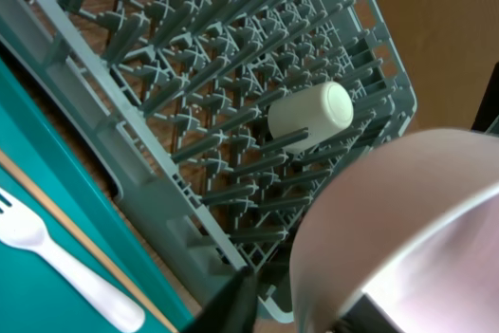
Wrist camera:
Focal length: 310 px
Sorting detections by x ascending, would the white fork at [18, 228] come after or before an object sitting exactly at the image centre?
before
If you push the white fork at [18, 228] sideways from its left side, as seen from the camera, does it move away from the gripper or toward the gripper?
toward the gripper
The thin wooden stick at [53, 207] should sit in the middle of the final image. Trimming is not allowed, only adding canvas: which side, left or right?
left
